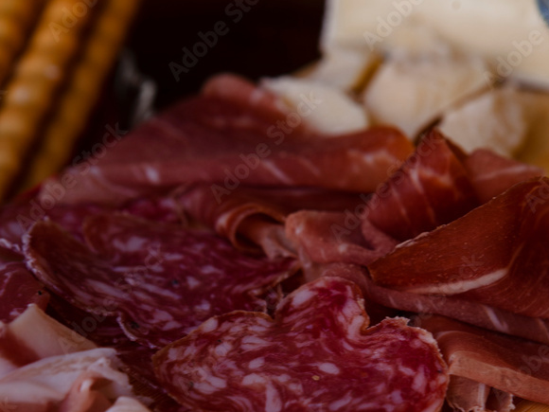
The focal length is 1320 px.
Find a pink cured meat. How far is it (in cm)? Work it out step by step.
Position in the image: (234, 150)
Edges: (44, 184), (407, 141)
Size in pixels = √((407 − 44)² + (184 − 141)²) = 366 px
Physical size ≈ 11.8 cm
Distance = focal length × physical size / size in pixels = 1320 × 11.8 / 366 = 42.6 cm
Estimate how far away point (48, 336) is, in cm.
34.9
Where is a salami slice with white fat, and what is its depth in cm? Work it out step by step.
Position in the image: (310, 371)
Edges: (154, 363), (444, 380)
Size in pixels = √((444 − 154)² + (380 − 363)²) = 290 px
Physical size ≈ 7.6 cm
Distance = focal length × physical size / size in pixels = 1320 × 7.6 / 290 = 34.6 cm
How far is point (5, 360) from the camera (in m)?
0.34
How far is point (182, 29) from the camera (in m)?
0.66
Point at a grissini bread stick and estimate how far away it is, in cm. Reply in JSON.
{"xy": [97, 52], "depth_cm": 49.7}
